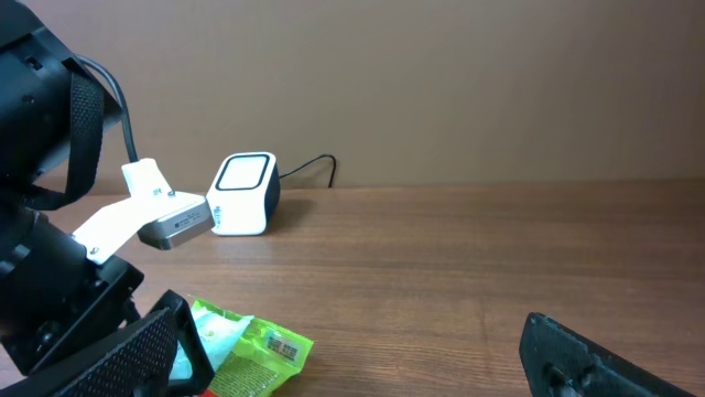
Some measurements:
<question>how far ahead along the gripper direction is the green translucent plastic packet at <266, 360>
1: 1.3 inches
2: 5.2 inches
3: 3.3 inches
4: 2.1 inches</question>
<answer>2: 5.2 inches</answer>
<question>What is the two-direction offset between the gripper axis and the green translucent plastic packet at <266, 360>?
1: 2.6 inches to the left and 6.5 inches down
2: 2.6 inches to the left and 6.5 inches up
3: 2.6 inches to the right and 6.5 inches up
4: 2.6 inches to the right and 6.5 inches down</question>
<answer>1: 2.6 inches to the left and 6.5 inches down</answer>
